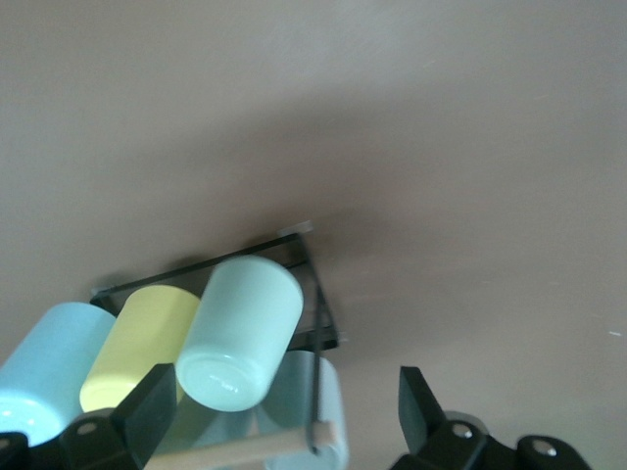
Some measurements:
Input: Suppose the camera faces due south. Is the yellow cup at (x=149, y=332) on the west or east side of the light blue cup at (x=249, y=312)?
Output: East
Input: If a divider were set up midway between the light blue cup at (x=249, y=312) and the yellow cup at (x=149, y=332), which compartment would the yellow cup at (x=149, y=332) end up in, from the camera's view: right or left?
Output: Left
